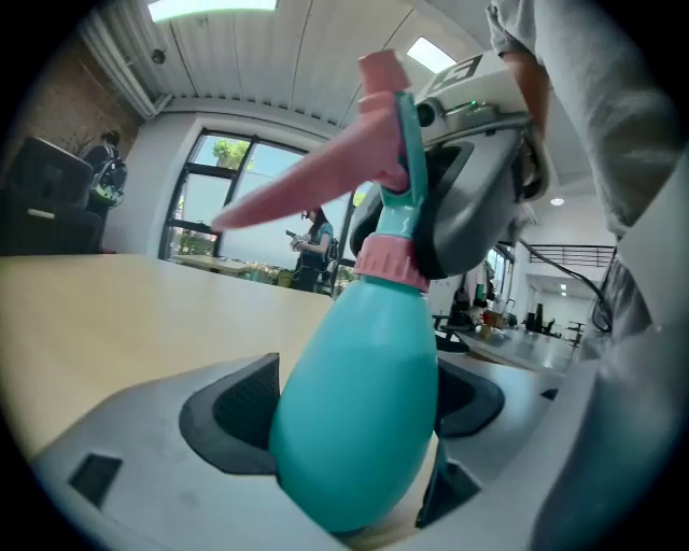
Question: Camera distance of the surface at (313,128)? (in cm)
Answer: about 165.8 cm

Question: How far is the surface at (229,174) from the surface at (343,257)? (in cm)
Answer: about 198.0 cm

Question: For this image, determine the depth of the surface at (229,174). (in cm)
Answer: about 166.5 cm

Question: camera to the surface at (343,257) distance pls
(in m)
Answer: about 2.392 m

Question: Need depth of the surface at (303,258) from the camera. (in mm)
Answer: about 1617 mm

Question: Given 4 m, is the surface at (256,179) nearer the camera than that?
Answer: yes

